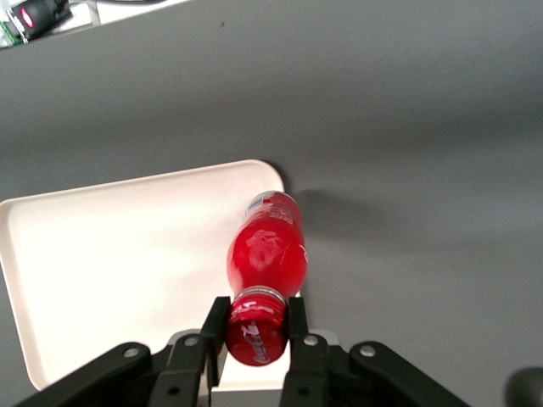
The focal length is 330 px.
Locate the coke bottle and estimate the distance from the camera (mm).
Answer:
(265, 254), 178 mm

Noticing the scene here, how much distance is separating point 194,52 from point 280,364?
1.211ft

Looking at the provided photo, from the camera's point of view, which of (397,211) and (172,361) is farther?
(397,211)

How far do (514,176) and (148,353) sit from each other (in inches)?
14.48

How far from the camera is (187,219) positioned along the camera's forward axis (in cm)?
38.0

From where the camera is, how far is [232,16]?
1.132 ft

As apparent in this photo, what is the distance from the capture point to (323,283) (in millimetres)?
369

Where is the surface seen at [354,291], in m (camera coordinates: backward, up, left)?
(-0.365, -0.098, -0.088)

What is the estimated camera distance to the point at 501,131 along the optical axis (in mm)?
324

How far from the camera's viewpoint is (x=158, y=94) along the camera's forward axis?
0.367 meters

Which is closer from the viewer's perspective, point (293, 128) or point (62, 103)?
point (293, 128)

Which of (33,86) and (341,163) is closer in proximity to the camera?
(341,163)

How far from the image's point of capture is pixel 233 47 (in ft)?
1.145

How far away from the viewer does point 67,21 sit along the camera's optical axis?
380 mm

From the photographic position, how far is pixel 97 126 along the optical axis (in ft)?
1.254

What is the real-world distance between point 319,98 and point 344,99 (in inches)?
1.00

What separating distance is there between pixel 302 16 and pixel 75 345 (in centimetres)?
48.6

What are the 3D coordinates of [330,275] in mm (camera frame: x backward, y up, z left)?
(-367, -80, -62)
